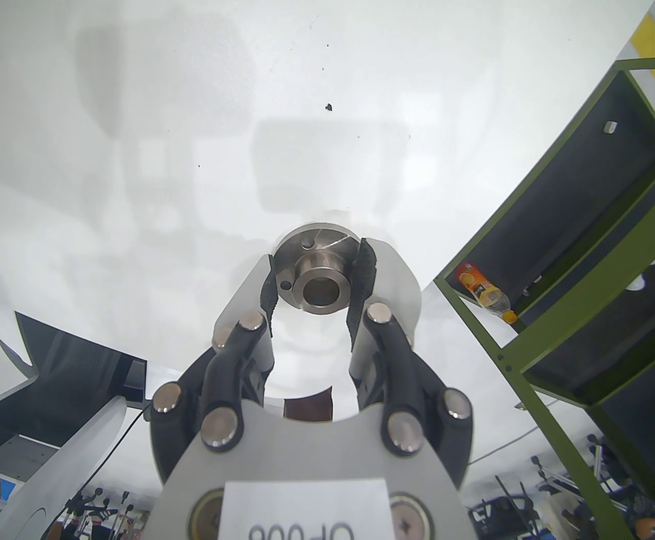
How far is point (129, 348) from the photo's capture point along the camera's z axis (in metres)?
0.181

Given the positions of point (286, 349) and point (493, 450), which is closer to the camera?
point (286, 349)

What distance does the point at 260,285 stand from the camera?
10.6cm

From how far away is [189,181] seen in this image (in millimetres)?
119

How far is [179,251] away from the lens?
0.139m

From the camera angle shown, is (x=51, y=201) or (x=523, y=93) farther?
(x=51, y=201)

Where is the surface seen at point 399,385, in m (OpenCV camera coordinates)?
(0.023, 0.033, 0.065)

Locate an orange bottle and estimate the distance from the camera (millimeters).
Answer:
(482,291), 653 millimeters

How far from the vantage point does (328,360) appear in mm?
185

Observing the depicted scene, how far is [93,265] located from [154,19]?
0.133 metres

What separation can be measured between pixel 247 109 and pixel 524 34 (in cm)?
11.8

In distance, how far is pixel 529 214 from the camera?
2.105ft

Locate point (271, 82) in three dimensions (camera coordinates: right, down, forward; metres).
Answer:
(-0.018, -0.074, 0.098)

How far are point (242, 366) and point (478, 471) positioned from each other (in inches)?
102.91

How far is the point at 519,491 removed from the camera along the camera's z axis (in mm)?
1995

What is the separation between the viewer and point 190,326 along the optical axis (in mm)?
169

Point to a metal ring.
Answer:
(307, 266)

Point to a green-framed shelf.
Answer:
(563,287)

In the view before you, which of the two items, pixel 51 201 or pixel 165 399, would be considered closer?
pixel 165 399

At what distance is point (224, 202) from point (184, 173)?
22 mm
